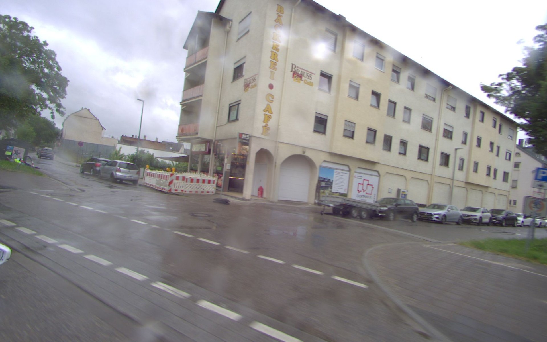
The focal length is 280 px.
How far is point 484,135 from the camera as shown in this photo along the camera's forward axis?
106 feet

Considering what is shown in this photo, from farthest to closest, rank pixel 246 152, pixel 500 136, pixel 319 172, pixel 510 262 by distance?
pixel 500 136 → pixel 319 172 → pixel 246 152 → pixel 510 262

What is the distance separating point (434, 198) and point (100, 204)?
2895 centimetres

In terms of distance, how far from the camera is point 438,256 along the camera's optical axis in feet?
24.8

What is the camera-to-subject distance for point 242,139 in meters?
16.2

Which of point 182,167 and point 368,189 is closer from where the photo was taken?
point 368,189

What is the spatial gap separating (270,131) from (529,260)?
41.7 feet

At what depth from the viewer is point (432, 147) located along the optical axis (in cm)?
2700

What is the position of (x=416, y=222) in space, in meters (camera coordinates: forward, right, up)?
(18.55, 9.33, -2.77)

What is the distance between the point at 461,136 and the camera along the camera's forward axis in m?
30.0

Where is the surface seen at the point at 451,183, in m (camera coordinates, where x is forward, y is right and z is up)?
(29.51, 18.51, -0.44)

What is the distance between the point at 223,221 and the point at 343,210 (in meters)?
9.56

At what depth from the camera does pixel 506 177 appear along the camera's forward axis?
125 feet

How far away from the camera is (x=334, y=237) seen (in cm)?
814

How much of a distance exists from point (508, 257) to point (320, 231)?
238 inches

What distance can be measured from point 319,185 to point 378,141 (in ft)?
21.4

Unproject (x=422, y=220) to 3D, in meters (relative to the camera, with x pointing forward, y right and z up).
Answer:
(21.19, 11.16, -3.05)

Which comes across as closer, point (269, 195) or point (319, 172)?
point (269, 195)

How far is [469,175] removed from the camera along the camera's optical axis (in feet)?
102

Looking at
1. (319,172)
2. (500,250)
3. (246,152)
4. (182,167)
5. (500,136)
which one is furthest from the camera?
(500,136)

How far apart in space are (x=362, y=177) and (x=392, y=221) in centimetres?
575

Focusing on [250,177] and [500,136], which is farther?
[500,136]

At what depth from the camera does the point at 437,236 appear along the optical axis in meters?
12.3
